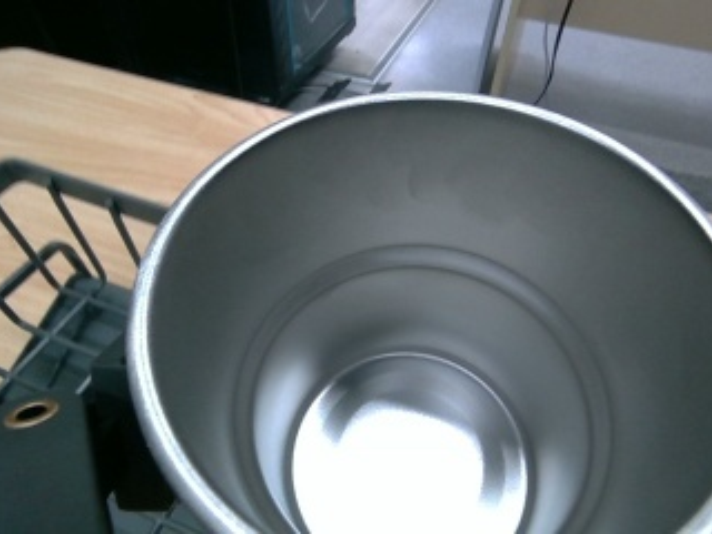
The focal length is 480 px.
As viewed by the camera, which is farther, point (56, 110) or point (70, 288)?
point (56, 110)

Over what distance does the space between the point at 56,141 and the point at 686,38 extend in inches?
58.78

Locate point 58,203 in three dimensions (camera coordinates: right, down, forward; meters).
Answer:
(-0.108, -0.023, 0.179)

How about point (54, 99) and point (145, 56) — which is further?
point (145, 56)

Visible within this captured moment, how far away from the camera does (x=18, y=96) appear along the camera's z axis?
401mm

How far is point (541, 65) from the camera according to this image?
1876mm

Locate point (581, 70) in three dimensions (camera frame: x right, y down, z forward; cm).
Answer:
(91.3, -79.5, 190.5)

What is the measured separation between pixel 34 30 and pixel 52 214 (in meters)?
1.211

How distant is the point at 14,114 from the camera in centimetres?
38.4

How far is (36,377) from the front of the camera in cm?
19.9

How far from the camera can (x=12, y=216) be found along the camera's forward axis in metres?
0.309

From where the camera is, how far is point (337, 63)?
187.6cm

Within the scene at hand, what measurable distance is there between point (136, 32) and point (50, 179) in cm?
133.9

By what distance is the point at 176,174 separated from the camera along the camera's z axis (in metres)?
0.336

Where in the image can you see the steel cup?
[441, 334]

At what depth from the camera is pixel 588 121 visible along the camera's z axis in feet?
5.457

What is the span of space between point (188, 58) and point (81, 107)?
1065 millimetres

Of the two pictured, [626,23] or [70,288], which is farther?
[626,23]
